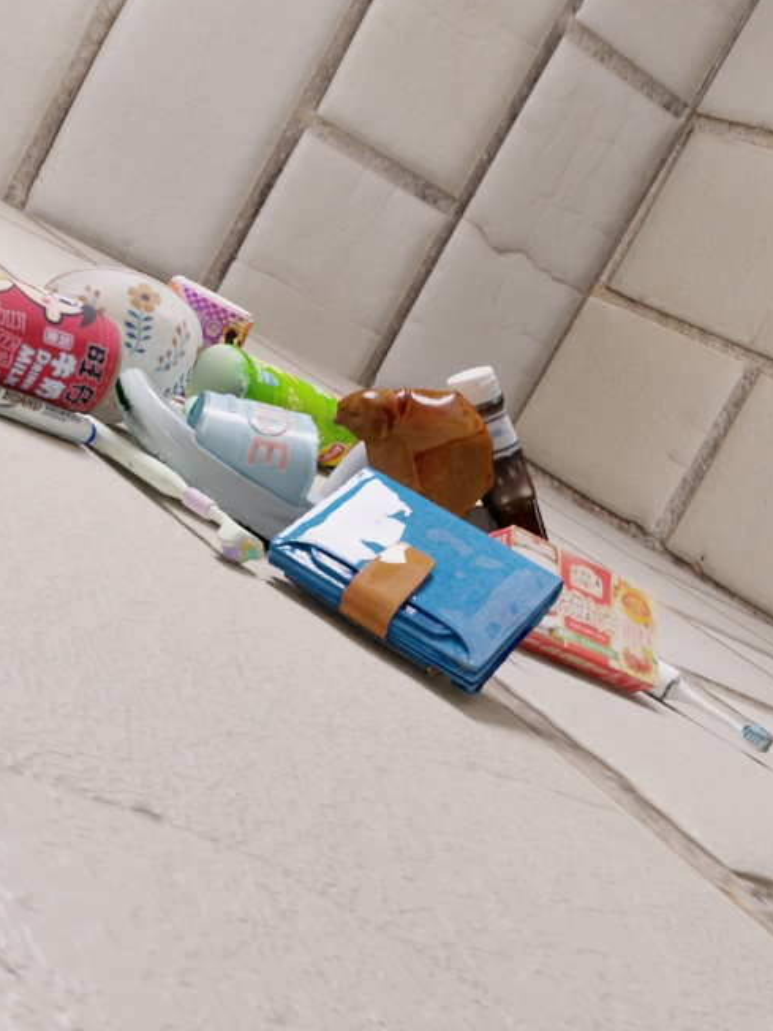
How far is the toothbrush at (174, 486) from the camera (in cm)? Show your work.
Edge pixels: (93, 426), (256, 560)
Actual size across the line of sight ≈ 11.8 cm
Size in pixels = √((256 - 93)² + (560 - 426)²) = 211 px
Focal length ≈ 1450 px
Distance = focal length × actual size / size in pixels = 1450 × 11.8 / 211 = 81.1 cm
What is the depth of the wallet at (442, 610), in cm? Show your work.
Edge pixels: (307, 511), (522, 640)
Actual size across the line of sight ≈ 13.3 cm
Size in pixels = √((522 - 307)² + (640 - 511)²) = 251 px
Distance = focal length × actual size / size in pixels = 1450 × 13.3 / 251 = 76.8 cm
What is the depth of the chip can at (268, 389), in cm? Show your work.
Edge pixels: (197, 358), (354, 444)
Actual size across the line of sight ≈ 16.2 cm
Size in pixels = √((354 - 197)² + (444 - 358)²) = 179 px
Distance = focal length × actual size / size in pixels = 1450 × 16.2 / 179 = 131.2 cm
